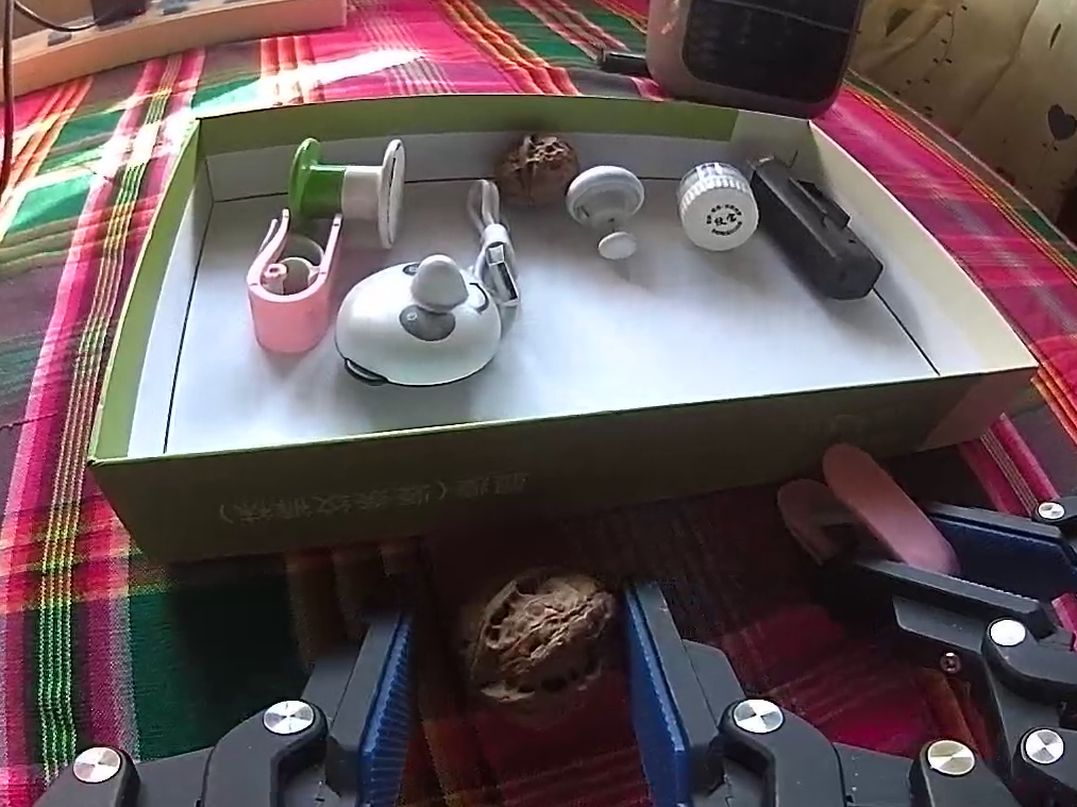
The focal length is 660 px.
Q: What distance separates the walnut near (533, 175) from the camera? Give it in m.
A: 0.202 meters.
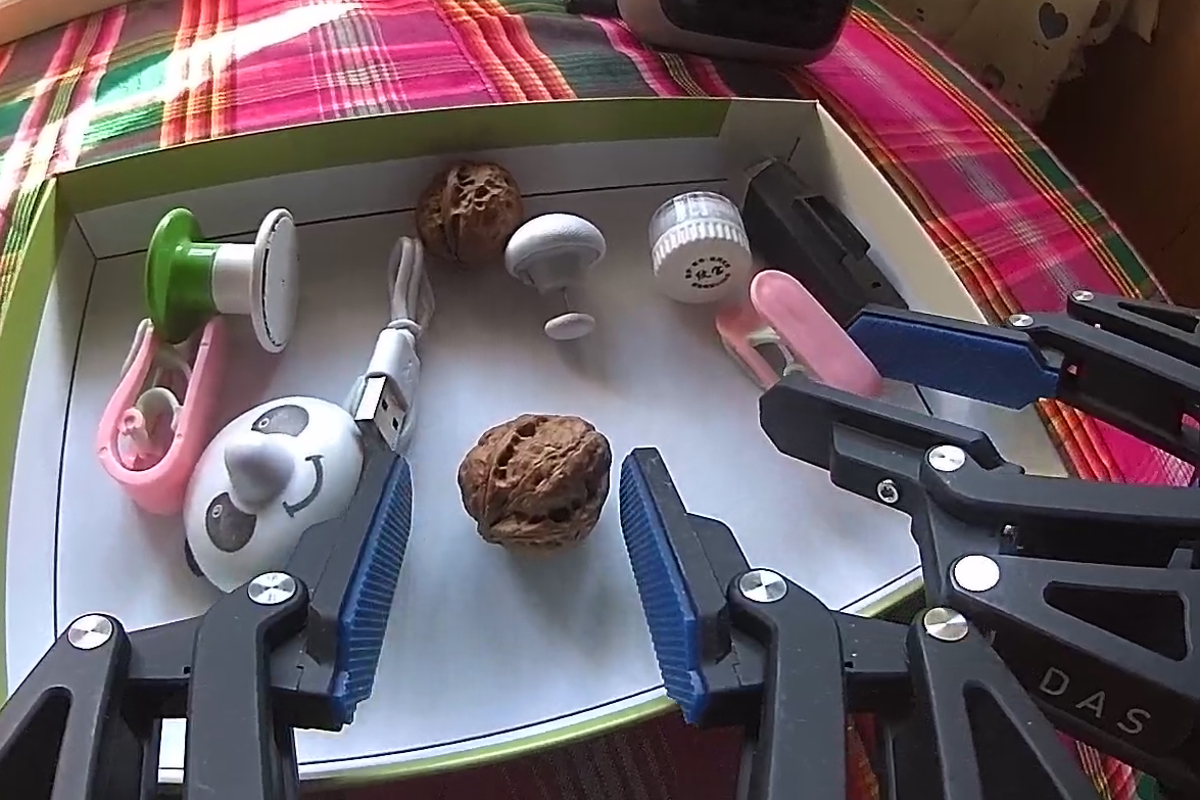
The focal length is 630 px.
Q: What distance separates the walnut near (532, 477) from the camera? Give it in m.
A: 0.110 meters.
